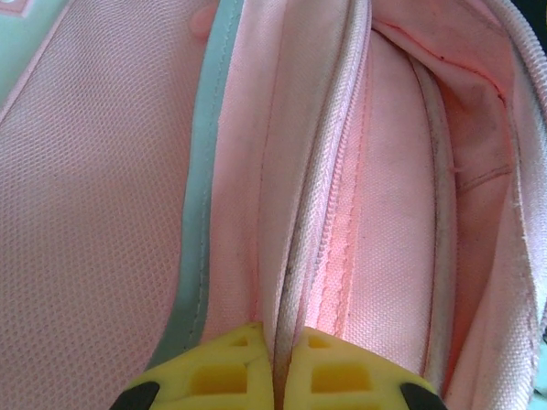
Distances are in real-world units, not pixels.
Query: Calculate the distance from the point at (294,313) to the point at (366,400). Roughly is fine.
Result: roughly 25 mm
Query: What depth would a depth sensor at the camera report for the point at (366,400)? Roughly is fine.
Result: roughly 58 mm
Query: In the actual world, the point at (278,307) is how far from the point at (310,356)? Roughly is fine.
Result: roughly 13 mm
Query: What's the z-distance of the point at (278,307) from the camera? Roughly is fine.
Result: roughly 81 mm
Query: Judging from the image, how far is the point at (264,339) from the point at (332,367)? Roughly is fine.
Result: roughly 17 mm
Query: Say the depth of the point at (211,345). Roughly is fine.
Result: roughly 78 mm
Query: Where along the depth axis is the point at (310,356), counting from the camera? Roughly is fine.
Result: roughly 73 mm
